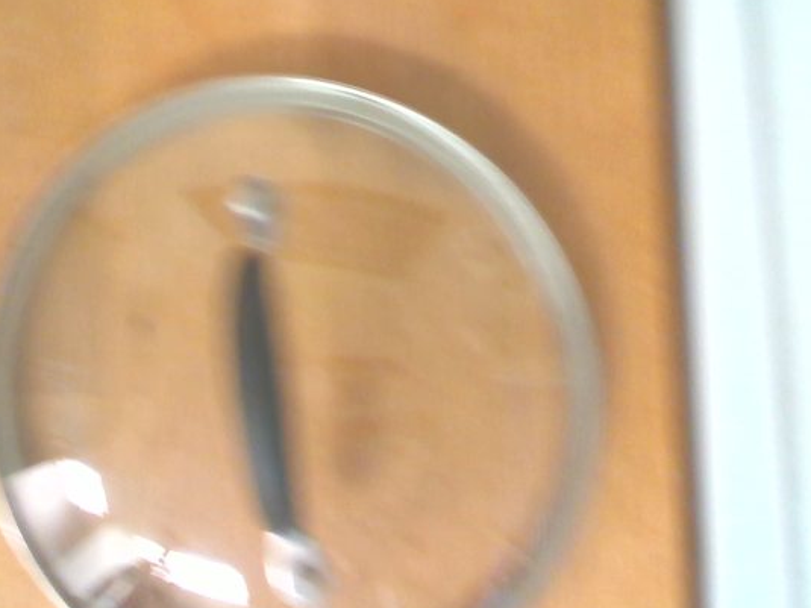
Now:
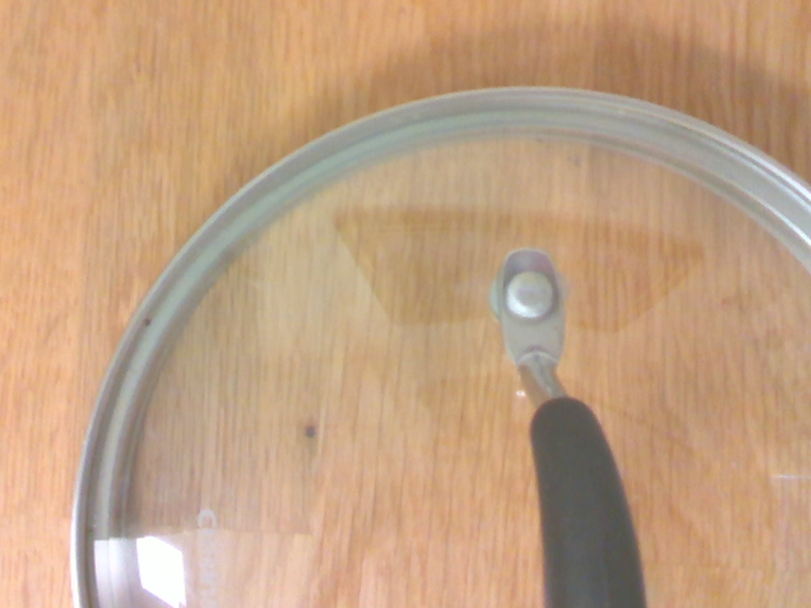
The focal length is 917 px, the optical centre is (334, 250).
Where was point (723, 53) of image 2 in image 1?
[397, 50]
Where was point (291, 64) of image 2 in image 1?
[113, 73]
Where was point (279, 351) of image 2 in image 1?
[114, 264]
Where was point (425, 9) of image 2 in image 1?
[199, 32]
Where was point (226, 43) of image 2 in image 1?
[68, 62]
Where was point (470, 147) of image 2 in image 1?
[234, 120]
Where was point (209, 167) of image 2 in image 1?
[61, 145]
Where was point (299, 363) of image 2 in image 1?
[128, 272]
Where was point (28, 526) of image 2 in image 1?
out of view
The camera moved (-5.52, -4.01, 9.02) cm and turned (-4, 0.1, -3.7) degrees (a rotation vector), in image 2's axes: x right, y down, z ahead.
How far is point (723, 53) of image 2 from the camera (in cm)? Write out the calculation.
In image 1: (397, 50)
Lens distortion: small
Without the rotation = (397, 50) rotated by (4, -0.1, 3.7) degrees = (412, -14)
Shift in x = 412 - 723 = -311 px
Pixels from centre = 412 - 334 = 78 px
Depth = (focal length * move right - pixels from centre * move ahead) / shift = (917 * (-5.52) - 78 * 9.02) / (-311) = (-5061.84 - 703.56) / (-311) = -5765.4 / (-311) = 18.5 cm
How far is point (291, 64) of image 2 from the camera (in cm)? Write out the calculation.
In image 1: (113, 73)
Lens distortion: small
Without the rotation = (113, 73) rotated by (4, -0.1, 3.7) degrees = (122, -9)
Shift in x = 122 - 291 = -169 px
Pixels from centre = 122 - 334 = -212 px
Depth = (focal length * move right - pixels from centre * move ahead) / shift = (917 * (-5.52) - (-212) * 9.02) / (-169) = (-5061.84 - (-1912.24)) / (-169) = -3149.6 / (-169) = 18.6 cm
